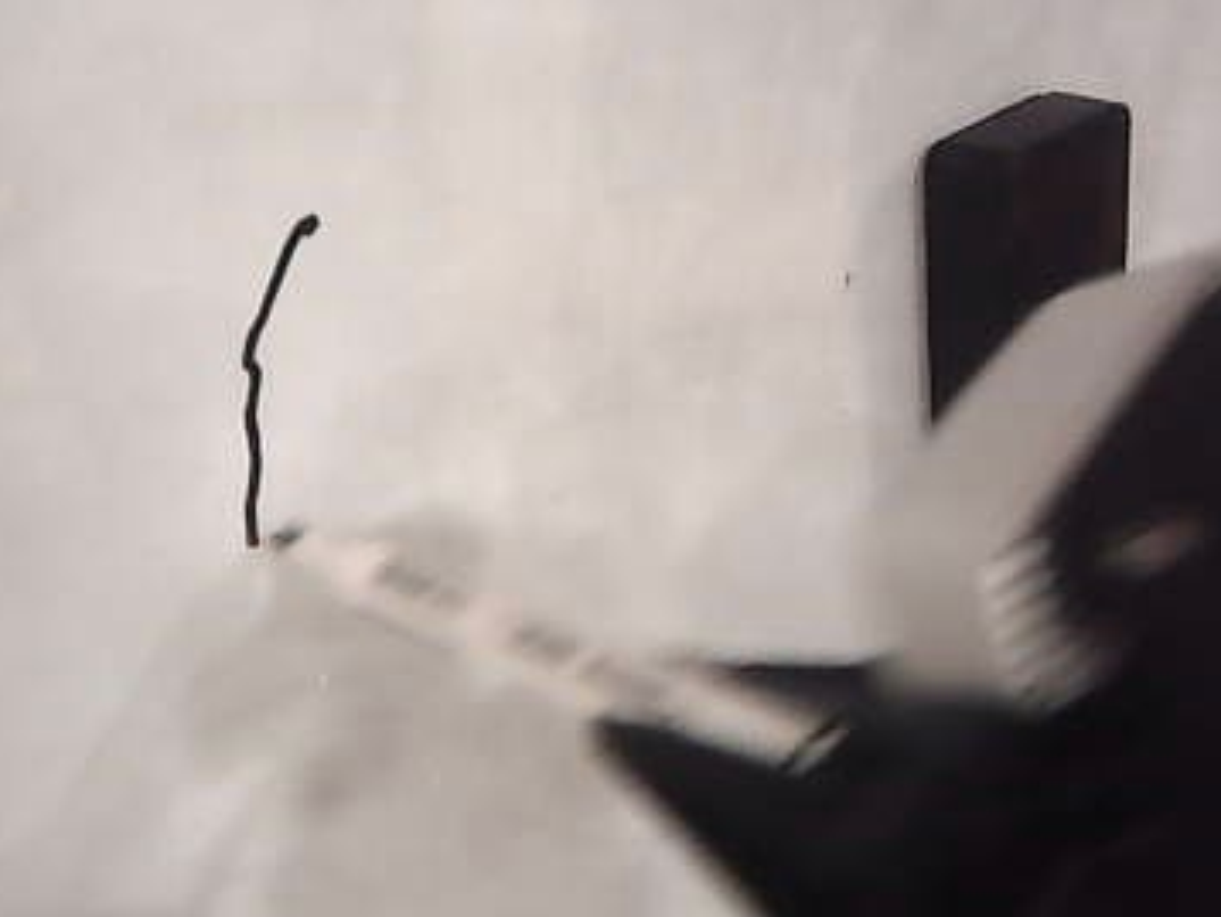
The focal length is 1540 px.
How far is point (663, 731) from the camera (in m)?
0.275
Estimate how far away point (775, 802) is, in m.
0.259
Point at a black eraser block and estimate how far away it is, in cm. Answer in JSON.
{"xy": [1021, 192], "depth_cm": 39.2}
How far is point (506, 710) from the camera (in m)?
0.399
